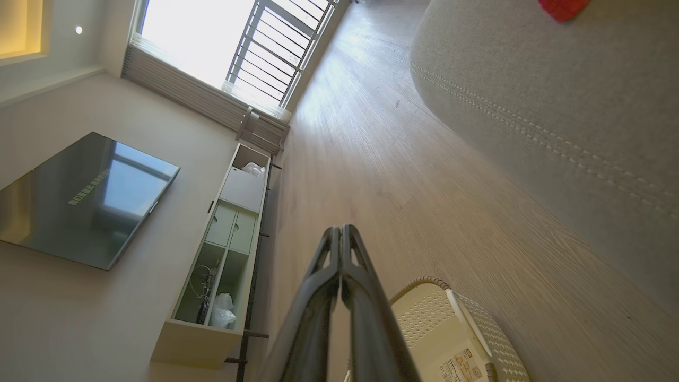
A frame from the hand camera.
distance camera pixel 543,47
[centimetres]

Around 17.7 centimetres.

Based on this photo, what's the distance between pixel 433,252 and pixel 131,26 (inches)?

Around 149.4 inches.

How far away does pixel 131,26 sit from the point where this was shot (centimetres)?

Around 275.1 centimetres.

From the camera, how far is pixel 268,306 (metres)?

Around 1.562 metres.

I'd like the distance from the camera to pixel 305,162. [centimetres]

Around 210.1 centimetres.

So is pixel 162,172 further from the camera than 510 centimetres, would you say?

No.

